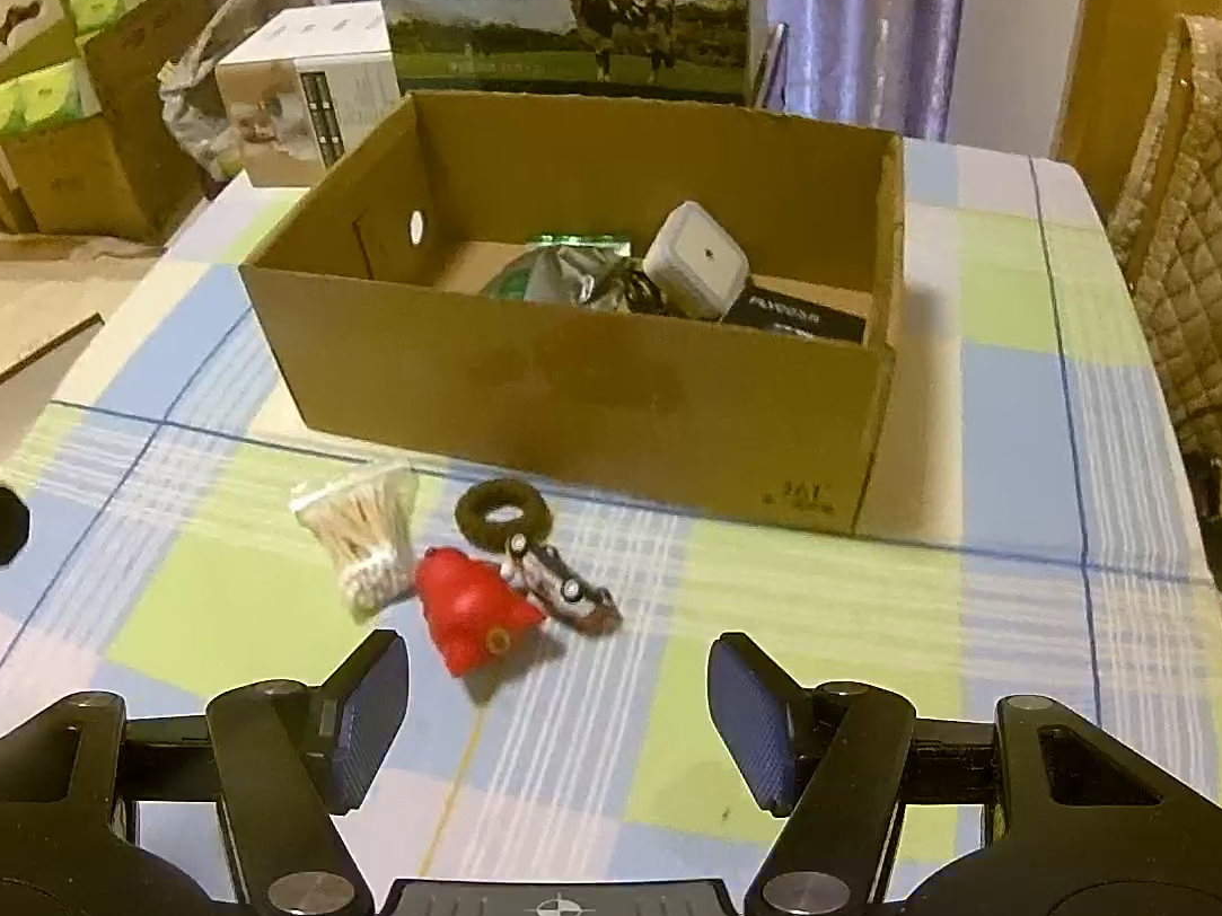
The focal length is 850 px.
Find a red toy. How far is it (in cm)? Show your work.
Pixel: (475, 616)
Endpoints: (430, 633), (499, 573)
Apparent span = √((499 - 430)² + (633 - 573)²) = 91 px
Actual span ≈ 4.2 cm
Depth = focal length × actual span / apparent span = 850 × 4.2 / 91 = 39.2 cm
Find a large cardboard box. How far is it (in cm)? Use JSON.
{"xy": [380, 326], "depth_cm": 41.3}
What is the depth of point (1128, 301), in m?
0.518
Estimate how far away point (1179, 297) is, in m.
0.605
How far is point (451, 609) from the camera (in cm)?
37.4
